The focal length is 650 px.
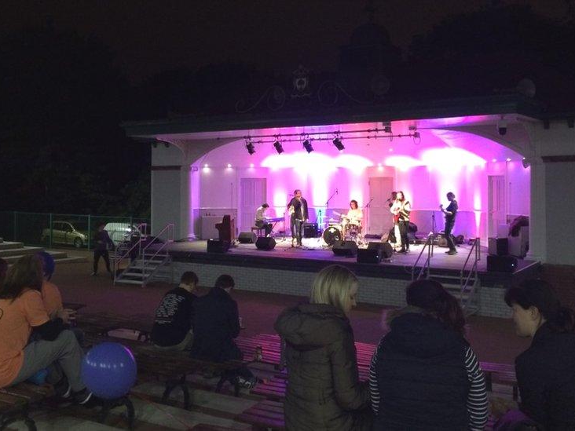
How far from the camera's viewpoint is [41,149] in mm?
36016

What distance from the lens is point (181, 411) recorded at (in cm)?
651

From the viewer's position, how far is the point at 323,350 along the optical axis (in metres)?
3.69

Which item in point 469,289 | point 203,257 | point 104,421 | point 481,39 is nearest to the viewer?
point 104,421

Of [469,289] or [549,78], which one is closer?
[469,289]

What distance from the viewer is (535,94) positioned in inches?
617

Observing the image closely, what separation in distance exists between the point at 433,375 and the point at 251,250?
14.4m

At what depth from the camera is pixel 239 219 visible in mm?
22457

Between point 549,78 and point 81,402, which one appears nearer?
point 81,402

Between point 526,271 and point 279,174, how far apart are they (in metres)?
11.0

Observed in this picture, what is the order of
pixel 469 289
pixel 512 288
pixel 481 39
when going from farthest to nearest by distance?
pixel 481 39, pixel 469 289, pixel 512 288

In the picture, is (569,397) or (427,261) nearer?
(569,397)

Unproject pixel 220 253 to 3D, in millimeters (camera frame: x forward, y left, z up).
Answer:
(16782, 1726, -992)

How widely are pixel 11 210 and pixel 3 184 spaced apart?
5.87ft

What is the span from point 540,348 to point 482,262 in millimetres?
11593

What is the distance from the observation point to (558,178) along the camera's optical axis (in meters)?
14.2

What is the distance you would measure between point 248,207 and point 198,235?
2816mm

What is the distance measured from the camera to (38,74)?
1532 inches

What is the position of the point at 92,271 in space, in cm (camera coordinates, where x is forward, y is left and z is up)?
(2059, 611, -175)

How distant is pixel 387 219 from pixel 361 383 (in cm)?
1735

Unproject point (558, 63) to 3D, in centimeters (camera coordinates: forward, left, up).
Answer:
(3103, -1323, 743)

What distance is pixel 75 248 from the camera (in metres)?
27.8

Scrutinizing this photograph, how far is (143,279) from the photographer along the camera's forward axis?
682 inches
